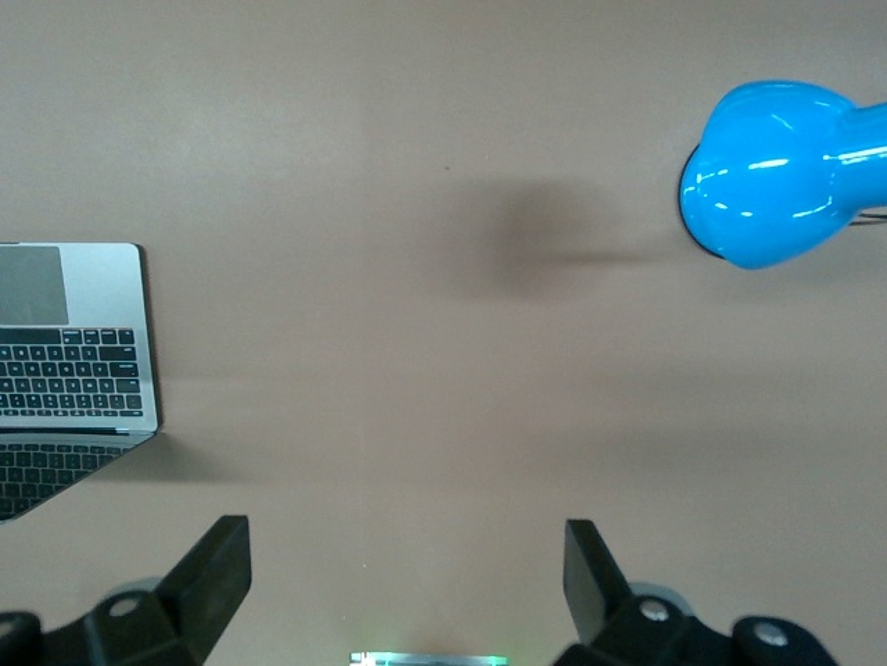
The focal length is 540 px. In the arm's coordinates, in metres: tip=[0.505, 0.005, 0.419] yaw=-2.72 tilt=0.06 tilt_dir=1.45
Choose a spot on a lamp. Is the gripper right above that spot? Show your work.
Lamp: pixel (786, 165)
Going straight down, the gripper lands at: (445, 325)
Gap right in the image ≈ 0.203 m
Gap up in the image ≈ 0.129 m
Image right, in the arm's axes = (cos(yaw), sin(yaw)) = (cos(-2.72), sin(-2.72)) = (-0.912, -0.409)
Image up, in the arm's axes = (-sin(yaw), cos(yaw)) = (0.409, -0.912)
Move = gap right * image right + gap up * image up = 0.203 * (-0.912, -0.409) + 0.129 * (0.409, -0.912) = (-0.132, -0.201) m
Goal = tip + move = (0.505, 0.005) + (-0.132, -0.201) = (0.373, -0.196) m
Length of the move = sqrt((-0.132)^2 + (-0.201)^2) = 0.240 m
Lined up (within 0.02 m)? 0.240 >= 0.02, so no
